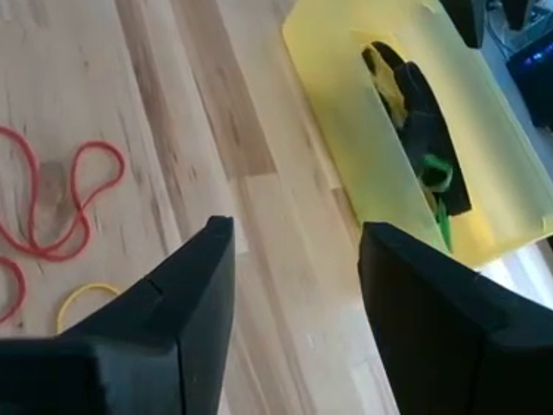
axial distance tip to the yellow bin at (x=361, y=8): 37 cm
the yellow bin left/right from fingers: 8 cm right
